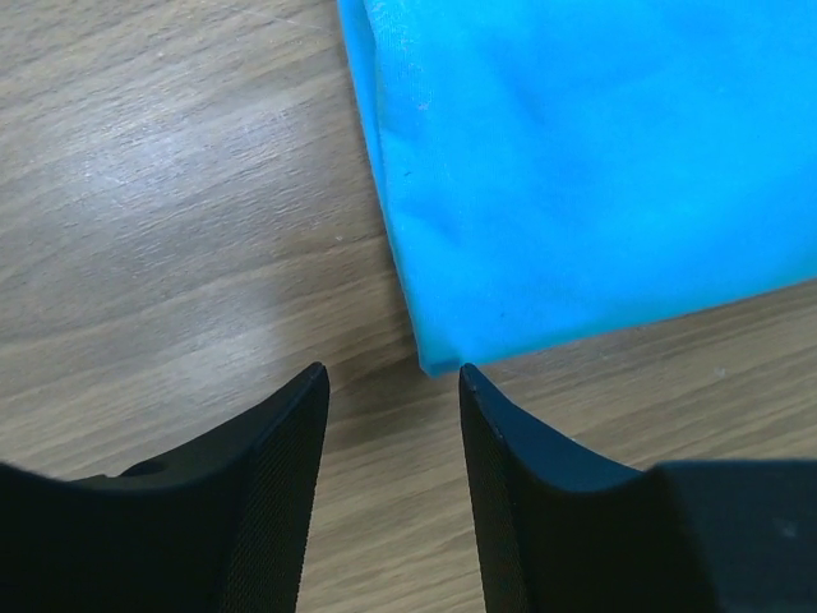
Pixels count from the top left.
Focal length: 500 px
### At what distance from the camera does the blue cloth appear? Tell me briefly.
That's 0.139 m.

